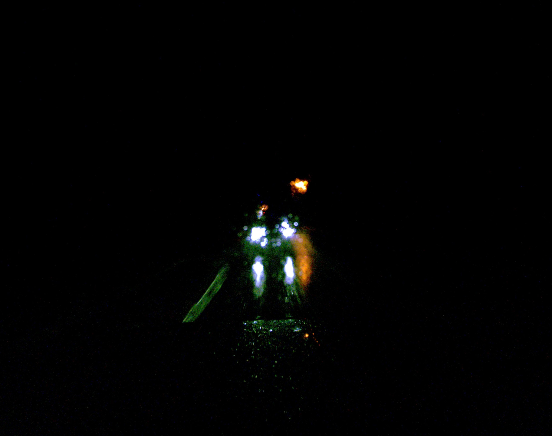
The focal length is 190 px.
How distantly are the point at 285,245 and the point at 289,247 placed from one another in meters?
1.57

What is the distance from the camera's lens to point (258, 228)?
1010cm

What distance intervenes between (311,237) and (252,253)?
6.86 meters

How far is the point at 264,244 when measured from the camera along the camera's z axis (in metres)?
8.98

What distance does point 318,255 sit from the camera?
8.05 m

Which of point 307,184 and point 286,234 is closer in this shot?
point 286,234

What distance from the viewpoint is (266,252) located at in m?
8.99

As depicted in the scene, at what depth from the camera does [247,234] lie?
20154 mm

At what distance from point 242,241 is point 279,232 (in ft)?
17.9

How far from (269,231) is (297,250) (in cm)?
168

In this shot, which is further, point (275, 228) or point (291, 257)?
point (275, 228)

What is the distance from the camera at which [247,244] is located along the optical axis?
41.7 ft

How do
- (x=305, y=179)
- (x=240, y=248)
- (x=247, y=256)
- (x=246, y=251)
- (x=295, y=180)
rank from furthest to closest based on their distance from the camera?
(x=295, y=180) → (x=305, y=179) → (x=240, y=248) → (x=246, y=251) → (x=247, y=256)

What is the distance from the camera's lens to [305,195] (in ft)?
95.8

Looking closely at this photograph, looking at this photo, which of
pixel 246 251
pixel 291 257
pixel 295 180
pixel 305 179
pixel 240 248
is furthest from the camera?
pixel 295 180

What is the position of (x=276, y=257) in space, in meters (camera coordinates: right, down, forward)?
(-0.02, 1.79, 9.43)

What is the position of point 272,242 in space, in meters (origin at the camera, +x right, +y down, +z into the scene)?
(-0.22, 1.03, 9.00)

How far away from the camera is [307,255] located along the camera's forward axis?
8071mm

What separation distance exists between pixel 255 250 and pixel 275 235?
1.17m

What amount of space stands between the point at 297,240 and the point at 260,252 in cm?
500

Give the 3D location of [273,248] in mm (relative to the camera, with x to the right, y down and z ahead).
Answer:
(-156, 1397, 9533)

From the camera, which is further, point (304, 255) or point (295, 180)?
point (295, 180)

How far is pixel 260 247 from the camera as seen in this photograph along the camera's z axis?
9.05 meters
